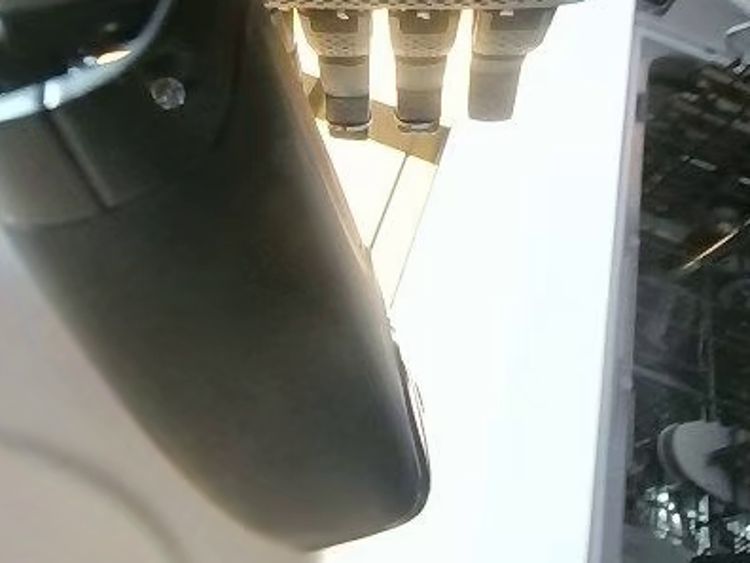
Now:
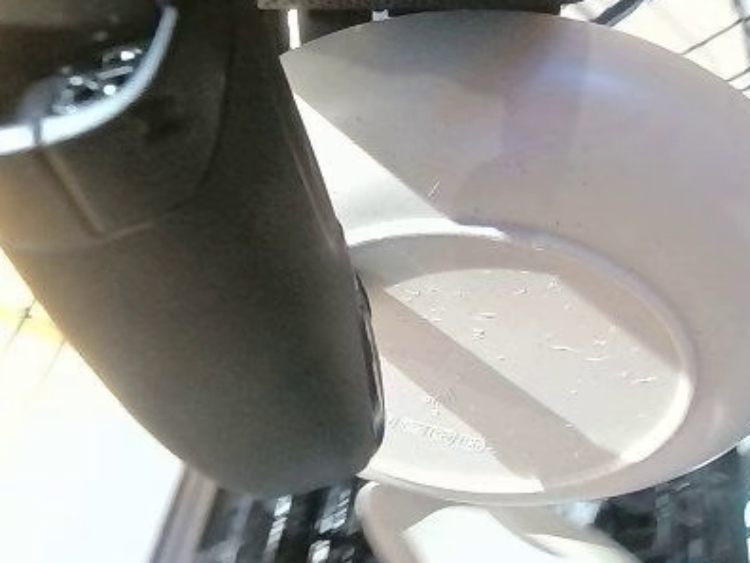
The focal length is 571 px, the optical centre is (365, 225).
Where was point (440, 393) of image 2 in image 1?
out of view
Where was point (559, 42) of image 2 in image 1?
moved
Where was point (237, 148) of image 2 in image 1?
on the gripper
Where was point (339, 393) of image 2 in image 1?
on the gripper
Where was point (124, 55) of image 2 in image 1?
moved
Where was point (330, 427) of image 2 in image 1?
on the gripper
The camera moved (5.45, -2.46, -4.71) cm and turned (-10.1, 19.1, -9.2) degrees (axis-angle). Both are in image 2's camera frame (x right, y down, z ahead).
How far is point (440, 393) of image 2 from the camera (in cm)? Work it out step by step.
Same point in image 1: out of view, so can't triangulate
Depth by eye: about 13.6 cm
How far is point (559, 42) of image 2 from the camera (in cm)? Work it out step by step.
Same point in image 1: it moved, so can't triangulate
Depth by eye: about 9.1 cm
